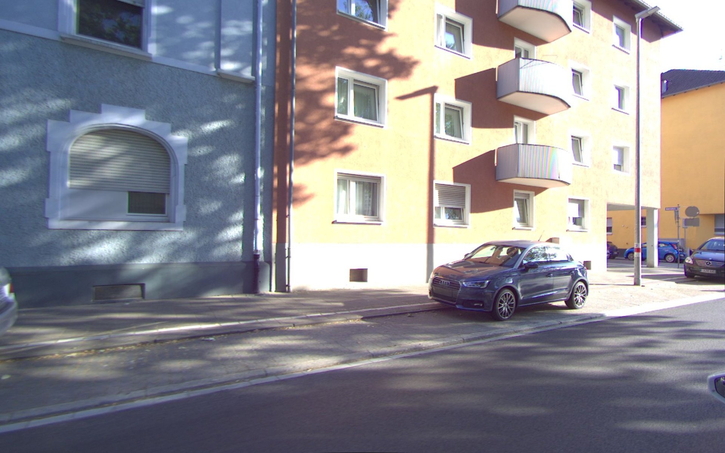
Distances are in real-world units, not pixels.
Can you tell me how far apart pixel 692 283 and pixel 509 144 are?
292 inches

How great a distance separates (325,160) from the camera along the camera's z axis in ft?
31.8

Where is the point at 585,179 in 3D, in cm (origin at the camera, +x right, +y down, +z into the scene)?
(944, -204, 1591)

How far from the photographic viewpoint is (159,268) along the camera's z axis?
7795mm

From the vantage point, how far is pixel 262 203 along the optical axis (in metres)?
8.93

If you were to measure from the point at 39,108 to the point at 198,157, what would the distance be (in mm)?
2776

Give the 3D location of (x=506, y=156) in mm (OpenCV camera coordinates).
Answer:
(4745, -2371, 12506)

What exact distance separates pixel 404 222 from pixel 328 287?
3.05m

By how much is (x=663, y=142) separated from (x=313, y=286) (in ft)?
109

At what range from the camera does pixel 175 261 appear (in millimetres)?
7976

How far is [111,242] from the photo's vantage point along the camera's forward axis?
7426 mm

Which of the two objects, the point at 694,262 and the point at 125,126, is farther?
the point at 694,262

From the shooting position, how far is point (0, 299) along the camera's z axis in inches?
173

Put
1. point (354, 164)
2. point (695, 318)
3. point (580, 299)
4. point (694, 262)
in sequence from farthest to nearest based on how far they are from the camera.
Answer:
point (694, 262) > point (354, 164) > point (580, 299) > point (695, 318)

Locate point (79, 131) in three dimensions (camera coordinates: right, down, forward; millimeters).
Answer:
(-5617, -1840, 7310)

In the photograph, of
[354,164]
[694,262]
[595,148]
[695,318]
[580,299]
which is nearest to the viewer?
[695,318]

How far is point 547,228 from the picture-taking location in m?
14.6

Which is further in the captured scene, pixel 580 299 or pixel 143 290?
pixel 580 299

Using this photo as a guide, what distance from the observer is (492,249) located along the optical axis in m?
8.98

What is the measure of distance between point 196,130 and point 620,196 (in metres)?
18.2

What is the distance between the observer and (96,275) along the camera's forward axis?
7.26 m

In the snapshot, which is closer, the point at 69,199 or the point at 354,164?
the point at 69,199

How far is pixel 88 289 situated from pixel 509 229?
40.3 feet
